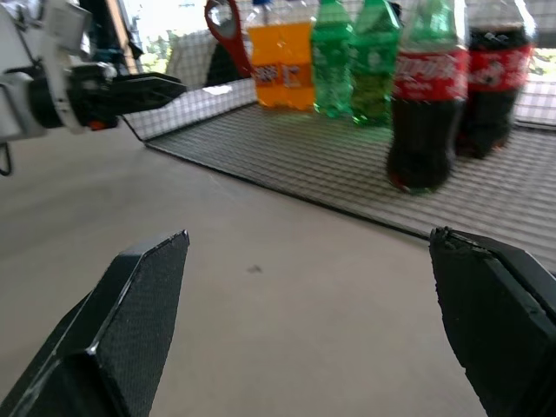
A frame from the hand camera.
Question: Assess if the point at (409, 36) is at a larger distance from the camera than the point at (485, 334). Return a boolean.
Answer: True

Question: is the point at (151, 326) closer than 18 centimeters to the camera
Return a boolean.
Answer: True

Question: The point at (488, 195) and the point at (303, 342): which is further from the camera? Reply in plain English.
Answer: the point at (488, 195)

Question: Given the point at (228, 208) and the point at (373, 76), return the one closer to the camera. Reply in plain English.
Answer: The point at (228, 208) is nearer.

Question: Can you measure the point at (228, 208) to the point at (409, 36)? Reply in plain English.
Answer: About 19.6 centimeters, straight-line.

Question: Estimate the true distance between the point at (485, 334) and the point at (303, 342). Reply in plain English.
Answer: About 11.3 centimeters apart.

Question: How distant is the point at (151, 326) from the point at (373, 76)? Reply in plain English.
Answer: Around 39.2 centimeters, point to point.

